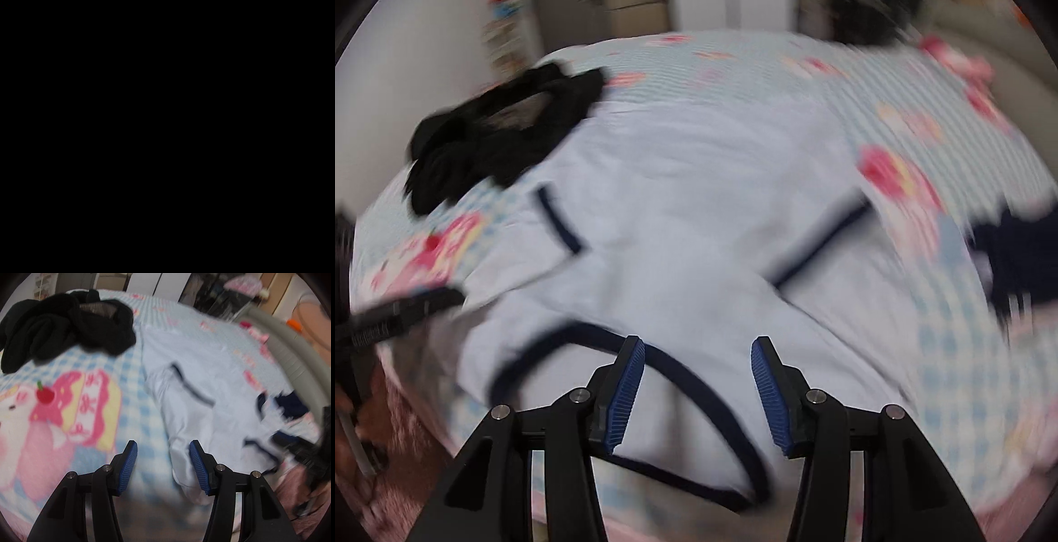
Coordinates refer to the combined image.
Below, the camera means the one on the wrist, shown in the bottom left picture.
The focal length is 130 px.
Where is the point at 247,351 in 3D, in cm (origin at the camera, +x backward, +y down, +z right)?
(-61.4, -37.0, 53.5)

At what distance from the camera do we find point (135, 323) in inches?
14.31

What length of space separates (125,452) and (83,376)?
0.13 metres

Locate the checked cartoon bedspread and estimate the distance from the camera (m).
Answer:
(83, 401), 0.131 m

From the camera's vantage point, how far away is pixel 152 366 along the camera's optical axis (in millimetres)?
211

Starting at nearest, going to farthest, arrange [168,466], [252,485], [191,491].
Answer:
[252,485], [191,491], [168,466]

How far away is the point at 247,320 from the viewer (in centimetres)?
92.1

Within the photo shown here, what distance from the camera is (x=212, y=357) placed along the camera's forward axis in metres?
0.36

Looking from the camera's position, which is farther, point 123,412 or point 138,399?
point 138,399

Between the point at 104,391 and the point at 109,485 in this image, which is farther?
the point at 104,391

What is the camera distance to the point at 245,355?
1.932 ft

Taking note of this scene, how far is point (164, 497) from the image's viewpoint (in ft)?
0.35

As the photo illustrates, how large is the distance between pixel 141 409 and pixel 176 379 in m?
0.07

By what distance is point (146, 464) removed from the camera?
4.86 inches

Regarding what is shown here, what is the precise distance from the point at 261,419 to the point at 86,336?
1.327ft

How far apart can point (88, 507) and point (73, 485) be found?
0.142 ft

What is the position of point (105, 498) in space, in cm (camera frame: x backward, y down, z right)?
(-4.9, 4.5, -2.9)

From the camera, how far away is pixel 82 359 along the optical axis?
17.6 centimetres
